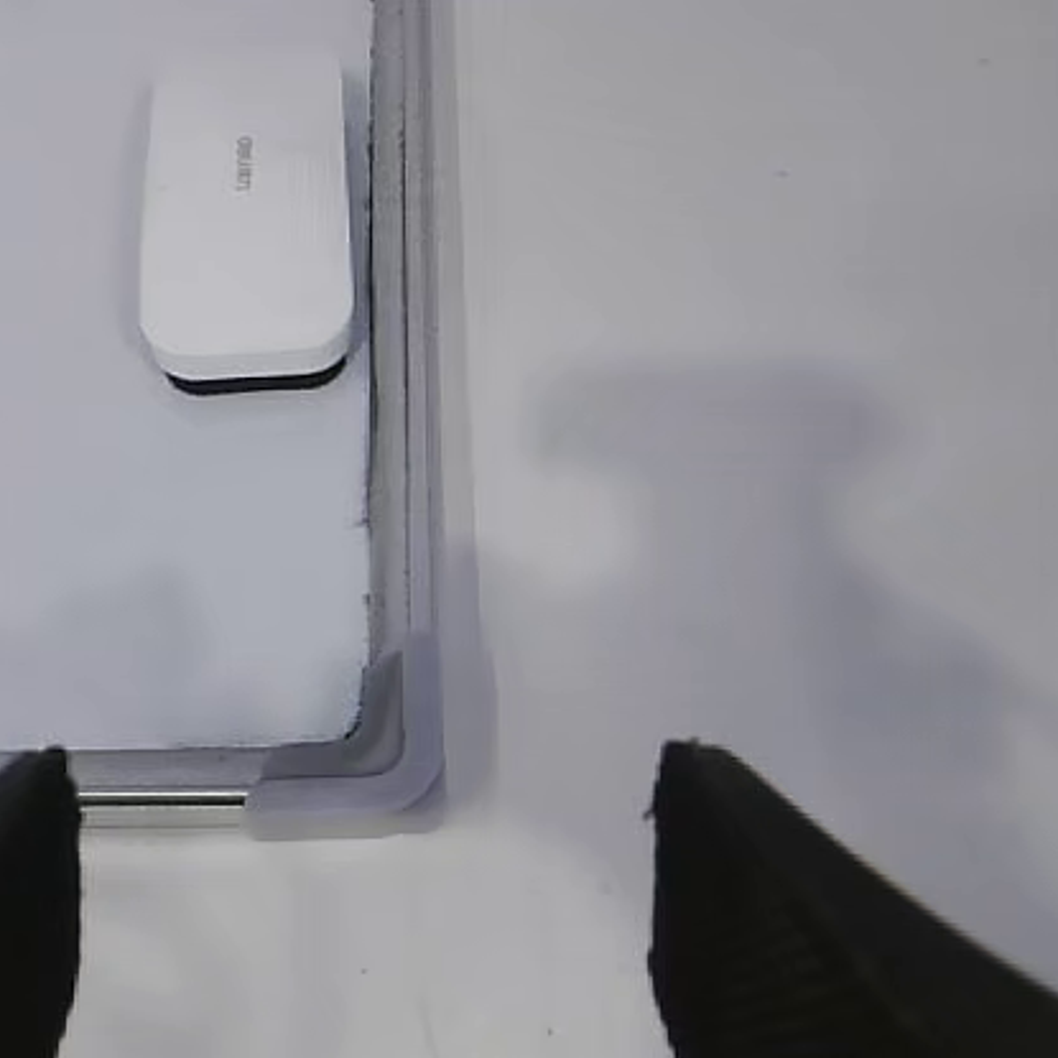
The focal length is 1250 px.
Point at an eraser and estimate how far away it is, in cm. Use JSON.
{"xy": [251, 225], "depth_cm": 36.6}
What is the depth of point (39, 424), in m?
0.357
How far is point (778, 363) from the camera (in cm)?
36.1
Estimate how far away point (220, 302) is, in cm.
35.1
